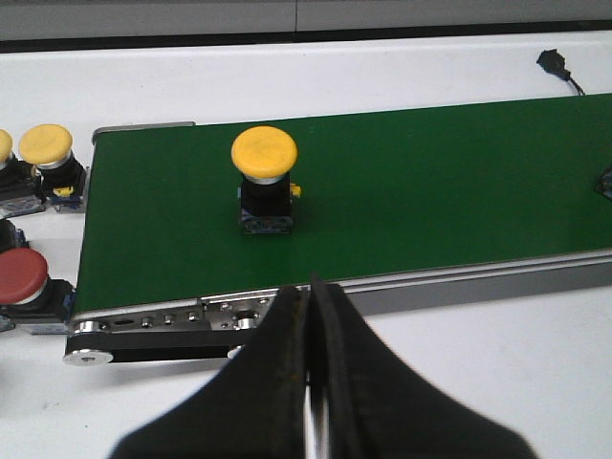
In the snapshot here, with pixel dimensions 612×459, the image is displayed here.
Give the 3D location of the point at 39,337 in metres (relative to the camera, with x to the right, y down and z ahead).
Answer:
(-0.197, 0.095, 0.350)

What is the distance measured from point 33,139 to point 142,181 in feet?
0.298

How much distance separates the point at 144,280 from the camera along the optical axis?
30.3 cm

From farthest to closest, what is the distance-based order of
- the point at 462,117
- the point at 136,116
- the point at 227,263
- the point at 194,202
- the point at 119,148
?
the point at 136,116 → the point at 462,117 → the point at 119,148 → the point at 194,202 → the point at 227,263

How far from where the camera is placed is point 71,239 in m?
0.395

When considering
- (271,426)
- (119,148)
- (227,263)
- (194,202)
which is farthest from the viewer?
(119,148)

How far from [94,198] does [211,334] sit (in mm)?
131

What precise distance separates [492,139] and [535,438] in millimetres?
223

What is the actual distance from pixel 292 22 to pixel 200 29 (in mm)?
103

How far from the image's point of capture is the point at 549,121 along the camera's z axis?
0.398 meters

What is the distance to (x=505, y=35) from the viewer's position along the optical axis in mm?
570

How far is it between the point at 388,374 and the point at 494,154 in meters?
0.339

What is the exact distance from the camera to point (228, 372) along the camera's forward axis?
76 millimetres

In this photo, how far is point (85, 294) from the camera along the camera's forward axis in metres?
0.296

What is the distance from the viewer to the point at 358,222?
336 mm

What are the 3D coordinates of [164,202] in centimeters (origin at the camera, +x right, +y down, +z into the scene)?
(-10.2, -0.4, 33.8)

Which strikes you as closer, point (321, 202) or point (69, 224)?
point (321, 202)

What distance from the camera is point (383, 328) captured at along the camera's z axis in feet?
1.205

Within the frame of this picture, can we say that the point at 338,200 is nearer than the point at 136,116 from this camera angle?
Yes

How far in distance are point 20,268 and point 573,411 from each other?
15.24 inches

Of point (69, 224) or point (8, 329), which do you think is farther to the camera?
point (69, 224)

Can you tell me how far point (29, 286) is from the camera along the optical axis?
0.959ft

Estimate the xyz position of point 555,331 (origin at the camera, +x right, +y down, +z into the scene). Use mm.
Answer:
(194, 96, 369)
